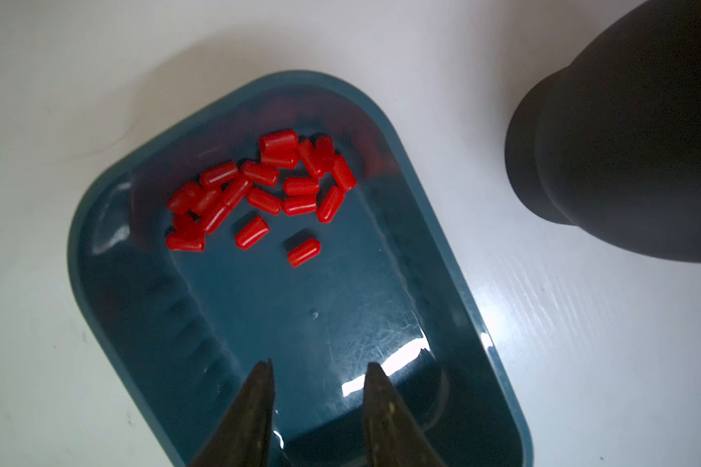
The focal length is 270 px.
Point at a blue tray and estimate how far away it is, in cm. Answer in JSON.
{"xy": [188, 315], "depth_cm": 18.2}
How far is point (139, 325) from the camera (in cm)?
14.7
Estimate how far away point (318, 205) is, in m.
0.183
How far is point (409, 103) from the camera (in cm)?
18.3
